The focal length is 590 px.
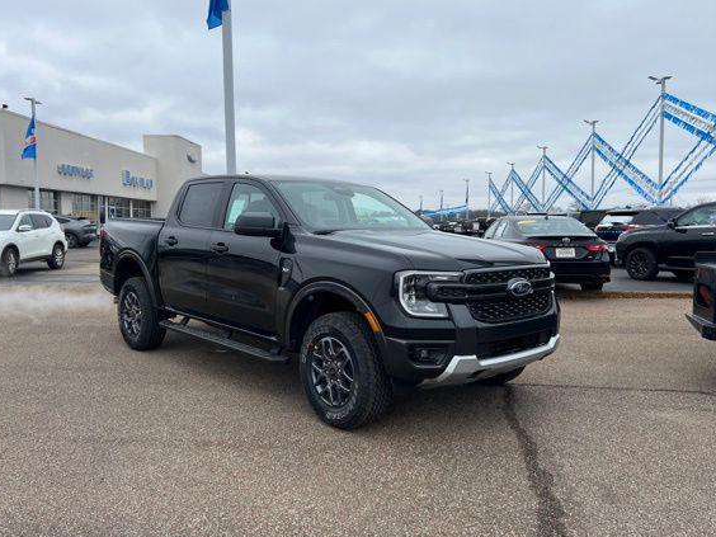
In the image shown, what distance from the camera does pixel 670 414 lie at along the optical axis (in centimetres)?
432

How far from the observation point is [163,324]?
233 inches

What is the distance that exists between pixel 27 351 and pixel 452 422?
4786 millimetres

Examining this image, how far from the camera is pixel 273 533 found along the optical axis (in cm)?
282

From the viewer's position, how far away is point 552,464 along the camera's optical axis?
3524mm

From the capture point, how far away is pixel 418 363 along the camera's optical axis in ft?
11.8

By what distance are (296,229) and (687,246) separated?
32.3 ft

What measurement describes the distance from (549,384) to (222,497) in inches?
121

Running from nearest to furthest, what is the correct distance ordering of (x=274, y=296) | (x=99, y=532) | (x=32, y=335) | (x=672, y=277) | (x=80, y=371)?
1. (x=99, y=532)
2. (x=274, y=296)
3. (x=80, y=371)
4. (x=32, y=335)
5. (x=672, y=277)

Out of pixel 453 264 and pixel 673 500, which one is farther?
pixel 453 264

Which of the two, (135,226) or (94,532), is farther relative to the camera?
(135,226)

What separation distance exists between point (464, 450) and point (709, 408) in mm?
2145

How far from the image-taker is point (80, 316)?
28.1 ft

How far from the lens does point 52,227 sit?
16.1 metres

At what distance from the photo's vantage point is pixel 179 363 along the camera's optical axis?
5.82 m

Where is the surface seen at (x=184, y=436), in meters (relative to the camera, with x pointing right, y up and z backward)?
(-1.16, -1.13, -3.99)

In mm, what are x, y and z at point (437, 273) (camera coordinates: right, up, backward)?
(500, -32, -3680)

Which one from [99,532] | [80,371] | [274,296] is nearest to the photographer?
[99,532]

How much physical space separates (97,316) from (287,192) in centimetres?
506

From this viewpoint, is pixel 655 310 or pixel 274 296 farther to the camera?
pixel 655 310

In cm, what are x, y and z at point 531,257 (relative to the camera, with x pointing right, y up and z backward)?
(127, 8, -424)

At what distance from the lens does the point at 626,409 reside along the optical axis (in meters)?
4.45

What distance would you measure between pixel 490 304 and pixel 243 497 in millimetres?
1907
